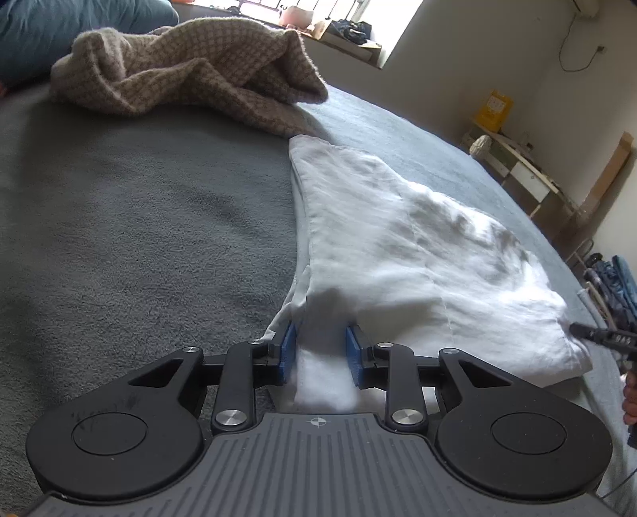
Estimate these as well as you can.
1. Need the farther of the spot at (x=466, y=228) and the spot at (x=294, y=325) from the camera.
the spot at (x=466, y=228)
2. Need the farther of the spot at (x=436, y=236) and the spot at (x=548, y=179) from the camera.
the spot at (x=548, y=179)
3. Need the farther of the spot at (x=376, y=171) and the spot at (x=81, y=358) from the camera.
the spot at (x=376, y=171)
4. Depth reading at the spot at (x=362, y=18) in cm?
162.7 cm
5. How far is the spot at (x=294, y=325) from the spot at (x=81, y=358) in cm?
10.3 cm
